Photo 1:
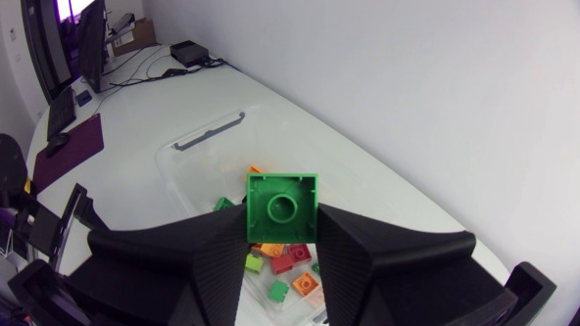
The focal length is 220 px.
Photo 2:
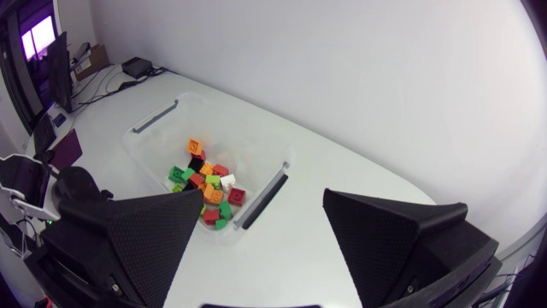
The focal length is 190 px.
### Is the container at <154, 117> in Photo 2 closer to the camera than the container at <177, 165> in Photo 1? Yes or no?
No.

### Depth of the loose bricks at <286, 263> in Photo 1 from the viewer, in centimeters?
32.0 cm.

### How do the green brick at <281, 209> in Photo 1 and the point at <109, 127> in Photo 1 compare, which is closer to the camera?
The green brick at <281, 209> in Photo 1.

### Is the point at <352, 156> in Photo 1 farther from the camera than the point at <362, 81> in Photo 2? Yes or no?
Yes.

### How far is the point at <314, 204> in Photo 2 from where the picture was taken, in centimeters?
42.6 cm.

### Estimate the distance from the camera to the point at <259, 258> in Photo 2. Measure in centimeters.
33.5 cm.

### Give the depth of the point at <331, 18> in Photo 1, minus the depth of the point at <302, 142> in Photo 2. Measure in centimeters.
-13.0 cm.

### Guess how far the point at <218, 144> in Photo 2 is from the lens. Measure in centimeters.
42.0 cm.

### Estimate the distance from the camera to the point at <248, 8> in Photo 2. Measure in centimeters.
45.7 cm.

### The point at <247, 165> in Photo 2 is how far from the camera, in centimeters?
39.1 cm.

